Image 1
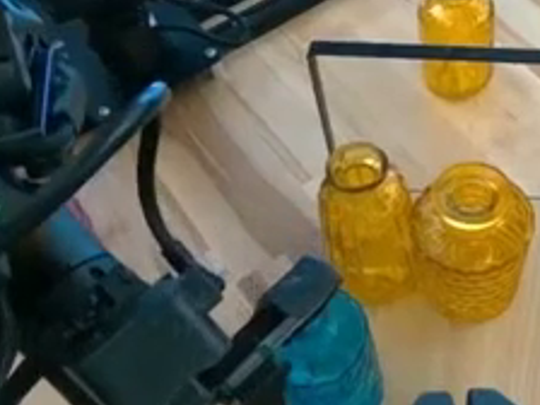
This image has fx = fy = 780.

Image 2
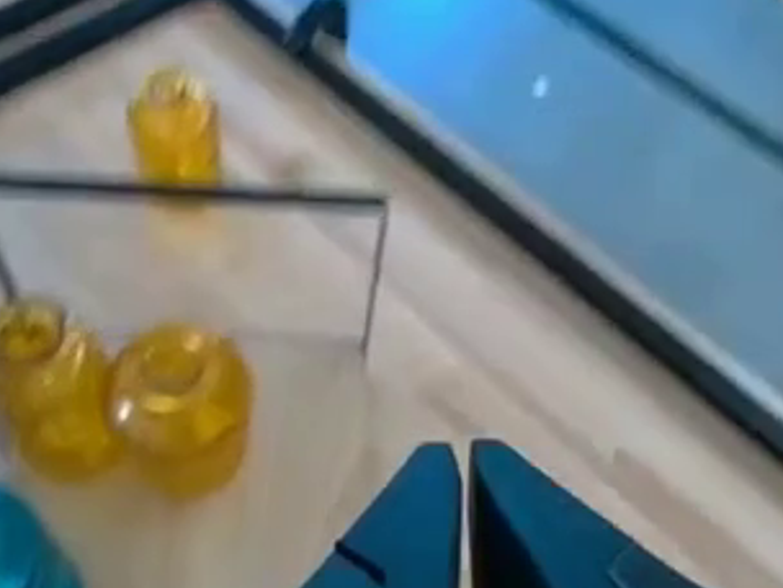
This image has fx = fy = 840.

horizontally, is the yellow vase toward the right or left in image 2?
Left
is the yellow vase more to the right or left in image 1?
Right
